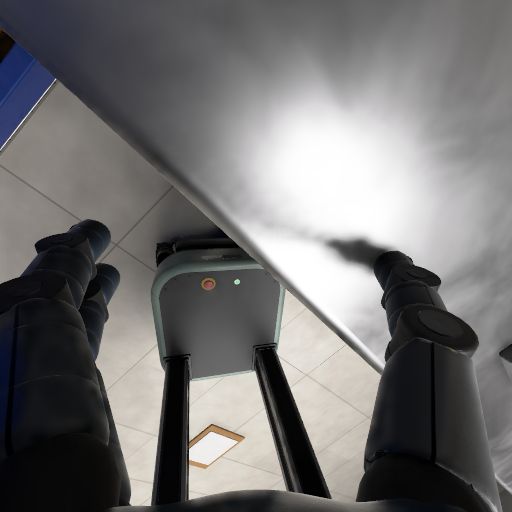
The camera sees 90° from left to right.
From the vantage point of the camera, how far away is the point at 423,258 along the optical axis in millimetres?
140

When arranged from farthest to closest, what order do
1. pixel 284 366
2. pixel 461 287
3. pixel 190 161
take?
pixel 284 366
pixel 461 287
pixel 190 161

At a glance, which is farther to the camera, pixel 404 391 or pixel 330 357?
pixel 330 357

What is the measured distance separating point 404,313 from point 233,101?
0.091 meters

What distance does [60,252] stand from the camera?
8.6 cm

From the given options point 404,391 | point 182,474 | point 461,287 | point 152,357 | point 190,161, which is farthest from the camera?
point 152,357

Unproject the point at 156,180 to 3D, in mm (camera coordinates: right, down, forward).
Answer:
(-362, -275, 918)

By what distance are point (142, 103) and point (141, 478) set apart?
7.827ft

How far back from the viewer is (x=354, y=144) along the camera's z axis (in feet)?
0.337

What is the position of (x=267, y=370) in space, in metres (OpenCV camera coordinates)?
(0.043, 0.427, 0.942)

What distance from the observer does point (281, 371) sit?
942 millimetres

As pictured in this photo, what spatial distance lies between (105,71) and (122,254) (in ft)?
3.467

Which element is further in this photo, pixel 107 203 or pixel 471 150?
pixel 107 203

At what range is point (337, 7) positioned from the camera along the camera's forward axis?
0.081 metres

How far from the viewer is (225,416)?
1624 mm

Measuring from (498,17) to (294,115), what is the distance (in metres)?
0.084

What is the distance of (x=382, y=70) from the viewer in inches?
3.65

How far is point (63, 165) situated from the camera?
32.90 inches

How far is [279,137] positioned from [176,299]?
83.4cm

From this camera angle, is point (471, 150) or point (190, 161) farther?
point (471, 150)

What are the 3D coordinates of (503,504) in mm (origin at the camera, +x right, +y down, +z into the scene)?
(3982, 3998, 4059)

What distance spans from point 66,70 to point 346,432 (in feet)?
8.630

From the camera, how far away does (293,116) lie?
93 millimetres
